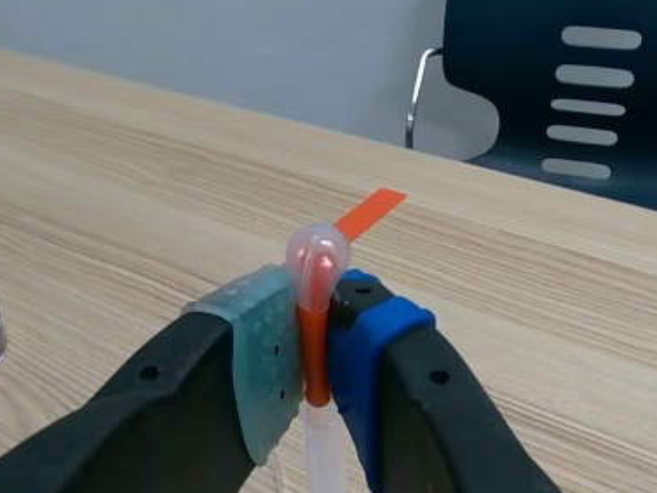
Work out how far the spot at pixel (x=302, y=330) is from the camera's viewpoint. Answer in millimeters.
Close to 121 millimeters.
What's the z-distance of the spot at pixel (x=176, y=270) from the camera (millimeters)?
370 millimeters from the camera.
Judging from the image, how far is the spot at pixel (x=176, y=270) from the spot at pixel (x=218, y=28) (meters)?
~0.772 meters
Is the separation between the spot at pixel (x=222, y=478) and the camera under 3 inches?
Nope.
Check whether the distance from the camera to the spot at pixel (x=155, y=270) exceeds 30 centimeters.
Yep.
